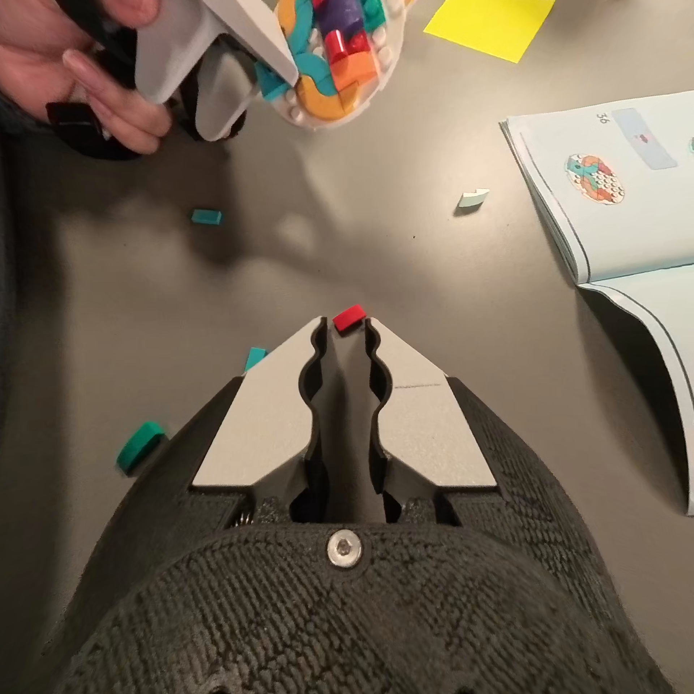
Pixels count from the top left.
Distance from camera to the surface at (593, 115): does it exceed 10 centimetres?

Yes.

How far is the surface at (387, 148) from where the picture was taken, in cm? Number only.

19

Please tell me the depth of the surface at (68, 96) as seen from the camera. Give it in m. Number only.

0.16

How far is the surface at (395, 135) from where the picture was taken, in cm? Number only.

20

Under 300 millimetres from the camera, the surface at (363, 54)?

Yes.

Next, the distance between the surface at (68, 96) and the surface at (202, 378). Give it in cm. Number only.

18

